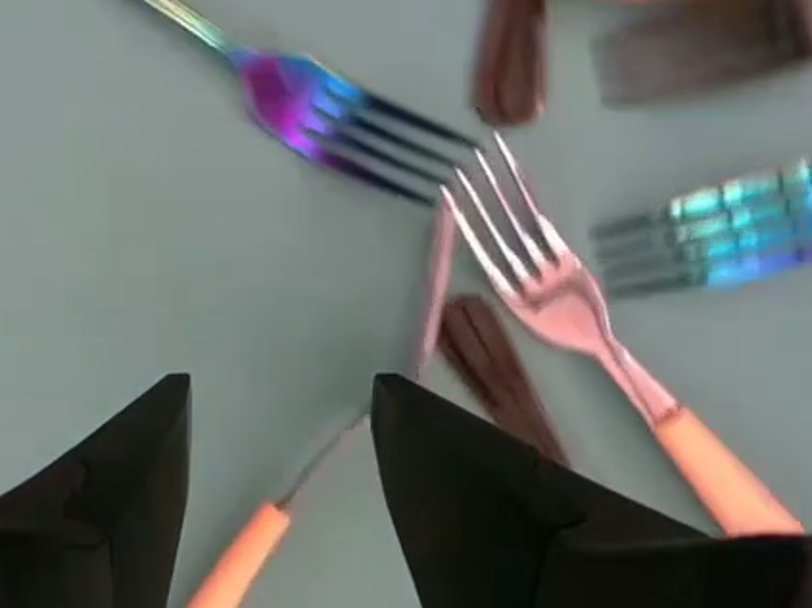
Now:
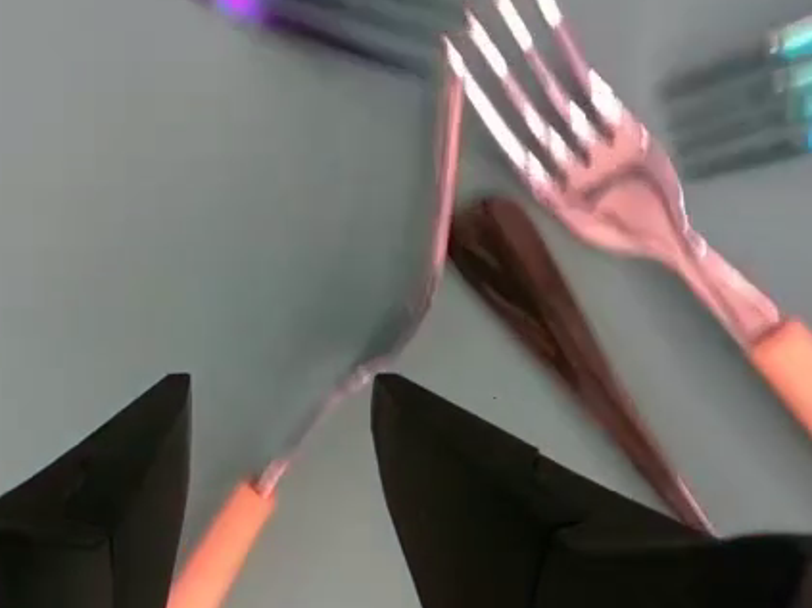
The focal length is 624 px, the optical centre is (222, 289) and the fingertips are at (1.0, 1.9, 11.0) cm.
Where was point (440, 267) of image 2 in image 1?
[430, 345]
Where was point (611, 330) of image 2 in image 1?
[554, 407]
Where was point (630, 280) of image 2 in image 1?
[568, 369]
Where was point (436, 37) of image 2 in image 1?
[435, 179]
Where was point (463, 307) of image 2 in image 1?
[444, 379]
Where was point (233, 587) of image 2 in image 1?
[249, 591]
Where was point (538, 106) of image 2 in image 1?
[504, 235]
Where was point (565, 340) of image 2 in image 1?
[519, 414]
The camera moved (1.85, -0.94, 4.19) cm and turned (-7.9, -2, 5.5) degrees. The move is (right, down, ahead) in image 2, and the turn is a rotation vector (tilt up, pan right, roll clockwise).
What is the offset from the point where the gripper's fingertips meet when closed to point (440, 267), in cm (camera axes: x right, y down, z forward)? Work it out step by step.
Match in image 1: (430, 345)
Lens distortion: small
With the camera's turn undone = (430, 345) rotated by (7.9, 2, -5.5) degrees = (455, 238)
Disparity in y = 238 − 267 = -29 px
Pixels from centre = 238 − 289 = -51 px
Depth = (focal length × move down − pixels from centre × move ahead) / disparity = (624 × (-0.94) − (-51) × 4.19) / (-29) = (-586.56 − (-213.69)) / (-29) = -372.87 / (-29) = 12.9 cm
Right of the camera = (x − centre x) × depth / focal length = (440 − 222) × 12.9 / 624 = 4.5 cm
Down from the camera = (y − centre y) × depth / focal length = (267 − 289) × 12.9 / 624 = -0.5 cm
Offset = (right, down, depth) − fingertips = (4.5, -0.5, 12.9) − (1.0, 1.9, 11.0) = (3.5, -2.4, 1.9) cm
Between the fingers? no
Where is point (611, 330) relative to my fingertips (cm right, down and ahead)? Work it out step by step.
Match in image 1: (554, 407)
Lens distortion: small
With the camera's turn undone = (554, 407) rotated by (7.9, 2, -5.5) degrees = (584, 288)
Disparity in y = 288 − 330 = -42 px
Pixels from centre = 288 − 289 = -1 px
Depth = (focal length × move down − pixels from centre × move ahead) / disparity = (624 × (-0.94) − (-1) × 4.19) / (-42) = (-586.56 − (-4.19)) / (-42) = -582.37 / (-42) = 13.9 cm
Right of the camera = (x − centre x) × depth / focal length = (611 − 222) × 13.9 / 624 = 8.7 cm
Down from the camera = (y − centre y) × depth / focal length = (330 − 289) × 13.9 / 624 = 0.9 cm
Offset = (right, down, depth) − fingertips = (8.7, 0.9, 13.9) − (1.0, 1.9, 11.0) = (7.7, -1.0, 2.9) cm
Between the fingers? no
